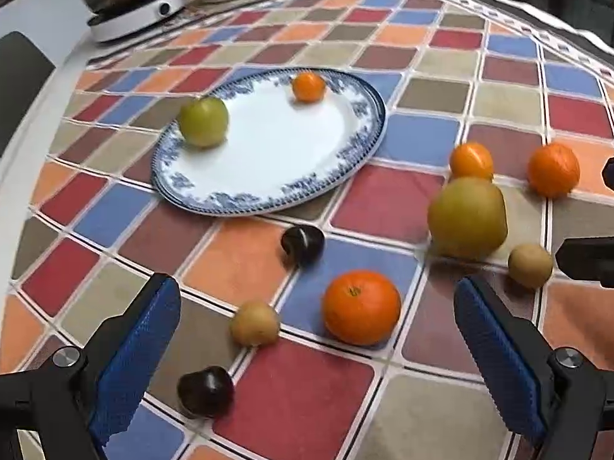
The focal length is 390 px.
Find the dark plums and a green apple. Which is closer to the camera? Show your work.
Dark plums: at (303, 244), depth ≈ 23.1 cm
Green apple: at (203, 122), depth ≈ 33.6 cm
Comparison: 23.1 < 33.6
Closer to the camera: dark plums
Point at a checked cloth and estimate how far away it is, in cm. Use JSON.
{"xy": [297, 414], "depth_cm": 17.0}
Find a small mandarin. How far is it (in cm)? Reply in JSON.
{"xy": [307, 86], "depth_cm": 37.2}
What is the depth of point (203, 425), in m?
0.17
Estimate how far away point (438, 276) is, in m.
0.22
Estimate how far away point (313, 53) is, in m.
0.49
